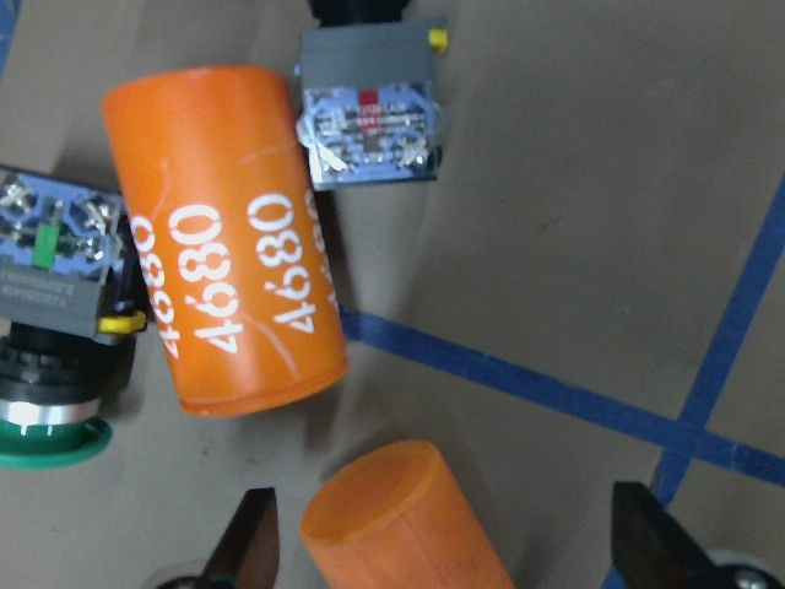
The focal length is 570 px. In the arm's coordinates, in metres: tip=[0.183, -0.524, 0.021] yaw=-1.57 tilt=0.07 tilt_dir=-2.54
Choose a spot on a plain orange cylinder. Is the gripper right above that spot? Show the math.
Plain orange cylinder: at (405, 515)
Spot straight below the gripper: (439, 500)
Offset right in the picture ≈ -0.010 m
Offset up in the picture ≈ 0.005 m (measured parallel to the ground, though from here the point appears below the landing spot)
Picture right, in the arm's axes = (cos(yaw), sin(yaw)) = (cos(-1.57), sin(-1.57)) = (0.001, -1.000)
Picture up, in the arm's axes = (-sin(yaw), cos(yaw)) = (1.000, 0.001)
Move = offset right × picture right + offset up × picture up = -0.010 × (0.001, -1.000) + 0.005 × (1.000, 0.001) = (0.005, 0.010) m
Target = tip + move = (0.183, -0.524) + (0.005, 0.010) = (0.188, -0.514) m
Length of the move = √(0.005² + 0.010²) = 0.011 m
Lined up (within 0.02 m)? 0.011 < 0.02, so yes
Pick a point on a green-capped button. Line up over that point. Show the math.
Green-capped button: at (49, 405)
Spot straight below the gripper: (439, 500)
Offset right in the picture ≈ -0.099 m
Offset up in the picture ≈ 0.034 m
Picture right, in the arm's axes = (cos(yaw), sin(yaw)) = (cos(-1.57), sin(-1.57)) = (0.001, -1.000)
Picture up, in the arm's axes = (-sin(yaw), cos(yaw)) = (1.000, 0.001)
Move = offset right × picture right + offset up × picture up = -0.099 × (0.001, -1.000) + 0.034 × (1.000, 0.001) = (0.034, 0.099) m
Target = tip + move = (0.183, -0.524) + (0.034, 0.099) = (0.217, -0.425) m
Length of the move = √(0.034² + 0.099²) = 0.105 m
Lined up to begin with (within 0.02 m)? 0.105 ≥ 0.02, so no
